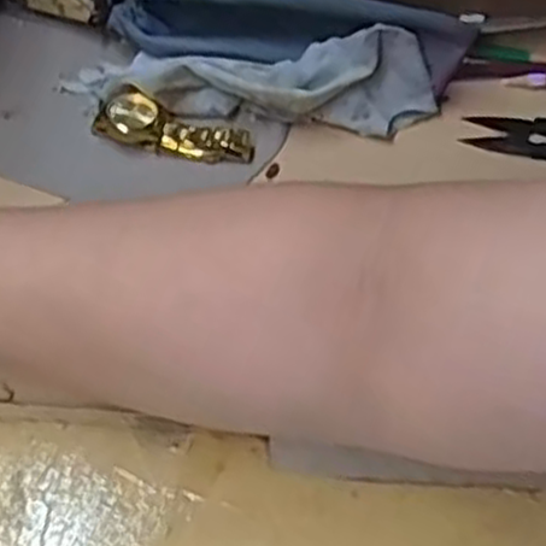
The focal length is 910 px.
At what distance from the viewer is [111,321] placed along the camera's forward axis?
0.301 meters

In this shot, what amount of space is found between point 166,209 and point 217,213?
0.059ft

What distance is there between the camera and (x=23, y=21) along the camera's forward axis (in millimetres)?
487

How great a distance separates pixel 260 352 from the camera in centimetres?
29.6

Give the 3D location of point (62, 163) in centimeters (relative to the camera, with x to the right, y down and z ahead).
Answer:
(-10.4, -5.4, 44.0)

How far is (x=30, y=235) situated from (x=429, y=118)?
0.231 meters

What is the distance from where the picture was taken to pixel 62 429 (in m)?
0.363

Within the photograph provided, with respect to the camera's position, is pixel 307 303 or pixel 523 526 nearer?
pixel 307 303

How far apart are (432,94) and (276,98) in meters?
0.081

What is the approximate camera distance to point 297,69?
434 mm

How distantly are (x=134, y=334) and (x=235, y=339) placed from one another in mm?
34

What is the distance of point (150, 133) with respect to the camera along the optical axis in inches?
17.19

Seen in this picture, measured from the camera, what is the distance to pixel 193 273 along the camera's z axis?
0.296 metres

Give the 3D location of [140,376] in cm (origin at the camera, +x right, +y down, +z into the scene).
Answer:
(-4.4, 3.4, 30.9)

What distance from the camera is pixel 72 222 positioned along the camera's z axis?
0.313 m

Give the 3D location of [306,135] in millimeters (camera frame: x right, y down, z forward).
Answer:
(17, -69, 451)

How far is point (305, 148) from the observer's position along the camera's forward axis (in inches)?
17.63

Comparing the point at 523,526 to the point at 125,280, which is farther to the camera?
the point at 523,526

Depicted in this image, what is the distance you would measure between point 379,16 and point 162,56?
0.370 ft

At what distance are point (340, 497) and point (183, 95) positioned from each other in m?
0.207
